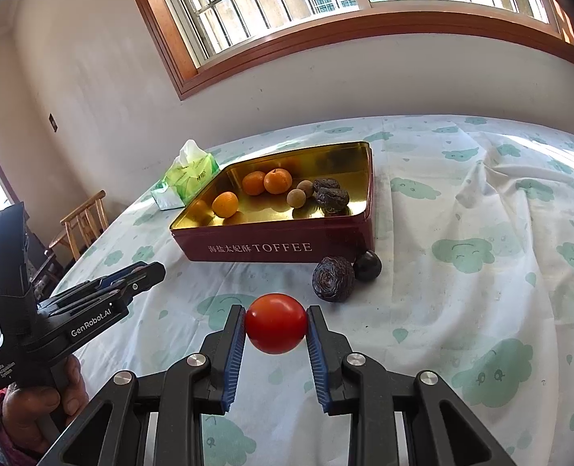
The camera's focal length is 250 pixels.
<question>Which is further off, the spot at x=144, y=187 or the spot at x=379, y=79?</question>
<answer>The spot at x=144, y=187</answer>
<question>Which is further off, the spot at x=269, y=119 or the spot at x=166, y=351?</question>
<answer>The spot at x=269, y=119</answer>
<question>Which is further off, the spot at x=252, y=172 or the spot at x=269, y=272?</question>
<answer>The spot at x=252, y=172</answer>
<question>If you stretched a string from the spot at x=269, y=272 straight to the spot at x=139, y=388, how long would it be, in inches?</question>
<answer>~7.5 inches</answer>
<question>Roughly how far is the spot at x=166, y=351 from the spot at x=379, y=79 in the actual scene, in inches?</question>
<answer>~29.8 inches</answer>
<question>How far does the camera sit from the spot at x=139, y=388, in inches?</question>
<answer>~2.3 inches</answer>
